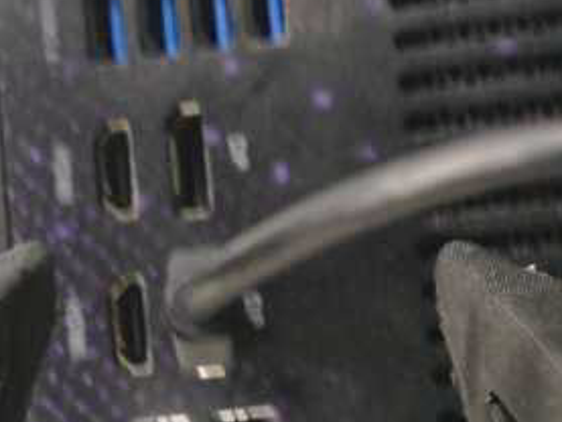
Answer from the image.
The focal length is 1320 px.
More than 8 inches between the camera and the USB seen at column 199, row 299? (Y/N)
N
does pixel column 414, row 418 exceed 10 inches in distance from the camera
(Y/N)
N
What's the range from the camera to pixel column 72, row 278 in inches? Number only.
8.1
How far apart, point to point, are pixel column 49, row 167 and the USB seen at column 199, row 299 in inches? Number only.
2.7
